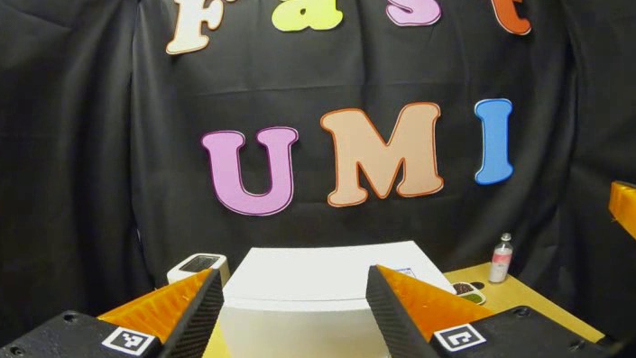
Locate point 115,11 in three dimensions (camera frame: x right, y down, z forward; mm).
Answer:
(-757, -692, 705)

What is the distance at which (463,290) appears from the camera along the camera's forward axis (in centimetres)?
70.6

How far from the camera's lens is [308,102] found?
31.20 inches

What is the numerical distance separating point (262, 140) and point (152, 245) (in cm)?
57.9

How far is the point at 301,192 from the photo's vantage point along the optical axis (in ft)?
2.71

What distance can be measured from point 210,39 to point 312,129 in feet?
1.60

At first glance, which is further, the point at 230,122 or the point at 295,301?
the point at 230,122

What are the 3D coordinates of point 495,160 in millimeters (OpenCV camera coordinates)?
(545, -42, 763)

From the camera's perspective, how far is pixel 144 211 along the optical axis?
854 millimetres

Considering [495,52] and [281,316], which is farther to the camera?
[495,52]

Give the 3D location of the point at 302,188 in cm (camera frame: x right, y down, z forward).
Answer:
(-4.3, 3.0, 82.5)

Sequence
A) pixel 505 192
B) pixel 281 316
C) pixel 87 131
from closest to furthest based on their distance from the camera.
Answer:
pixel 281 316
pixel 87 131
pixel 505 192

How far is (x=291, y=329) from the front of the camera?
15.70 inches

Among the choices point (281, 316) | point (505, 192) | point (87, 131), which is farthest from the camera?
point (505, 192)

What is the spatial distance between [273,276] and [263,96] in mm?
567

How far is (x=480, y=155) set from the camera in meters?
0.77

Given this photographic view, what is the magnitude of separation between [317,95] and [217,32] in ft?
1.38

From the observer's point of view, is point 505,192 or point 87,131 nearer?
point 87,131

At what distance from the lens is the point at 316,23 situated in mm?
764

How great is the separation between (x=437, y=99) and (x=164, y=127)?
2.814 feet

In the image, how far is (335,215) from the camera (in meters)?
0.83

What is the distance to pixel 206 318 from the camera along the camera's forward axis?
0.384 feet

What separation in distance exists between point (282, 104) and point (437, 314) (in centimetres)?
77.8
